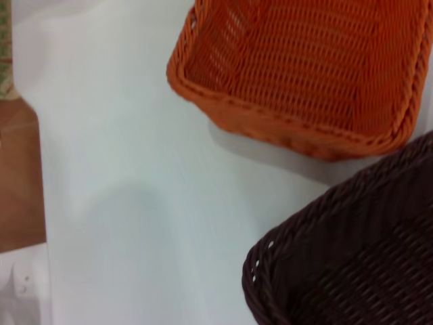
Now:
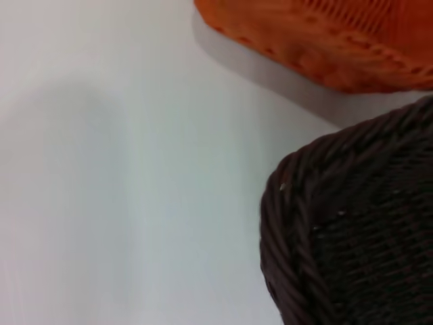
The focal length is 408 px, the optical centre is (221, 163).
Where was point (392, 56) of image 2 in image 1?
[350, 136]
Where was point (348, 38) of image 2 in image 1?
[317, 129]
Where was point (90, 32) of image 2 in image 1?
[138, 148]
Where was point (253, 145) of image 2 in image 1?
[269, 211]
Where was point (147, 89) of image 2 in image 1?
[183, 181]
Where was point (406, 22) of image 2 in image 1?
[367, 102]
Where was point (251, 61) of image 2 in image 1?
[257, 149]
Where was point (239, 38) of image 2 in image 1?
[245, 134]
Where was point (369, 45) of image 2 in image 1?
[332, 131]
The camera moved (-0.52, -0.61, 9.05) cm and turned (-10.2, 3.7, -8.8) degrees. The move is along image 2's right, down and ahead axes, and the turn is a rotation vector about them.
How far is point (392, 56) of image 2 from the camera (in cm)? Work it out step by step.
In image 1: (350, 136)
Lens distortion: small
With the camera's turn undone = (350, 136) rotated by (10.2, -3.7, 8.8) degrees = (332, 81)
Shift in x = 332 − 392 = -60 px
Pixels from centre = 332 − 221 = 111 px
Depth = (focal length × move right − pixels from centre × move ahead) / shift = (408 × (-0.52) − 111 × 9.05) / (-60) = (-212.16 − 1004.55) / (-60) = -1216.71 / (-60) = 20.3 cm
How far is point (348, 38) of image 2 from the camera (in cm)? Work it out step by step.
In image 1: (317, 129)
Lens distortion: small
With the camera's turn undone = (317, 129) rotated by (10.2, -3.7, 8.8) degrees = (302, 69)
Shift in x = 302 − 348 = -46 px
Pixels from centre = 302 − 221 = 81 px
Depth = (focal length × move right − pixels from centre × move ahead) / shift = (408 × (-0.52) − 81 × 9.05) / (-46) = (-212.16 − 733.05) / (-46) = -945.21 / (-46) = 20.5 cm
